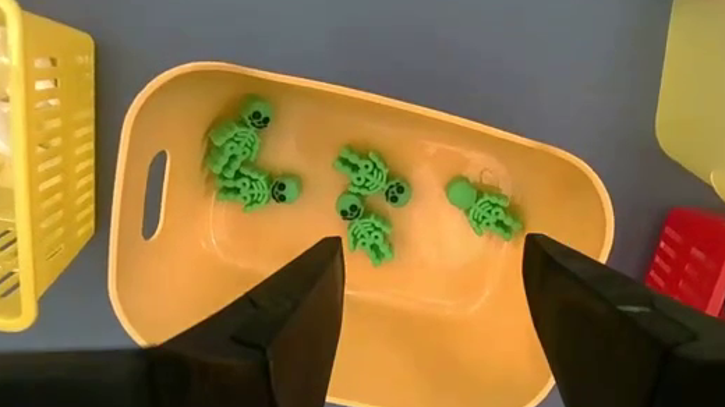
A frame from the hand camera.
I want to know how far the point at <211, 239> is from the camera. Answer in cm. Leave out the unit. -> 20.3
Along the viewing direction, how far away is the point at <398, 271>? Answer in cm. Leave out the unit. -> 20.3
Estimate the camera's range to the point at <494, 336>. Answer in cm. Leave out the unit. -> 18.4
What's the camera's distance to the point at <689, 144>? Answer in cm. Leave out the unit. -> 15.5
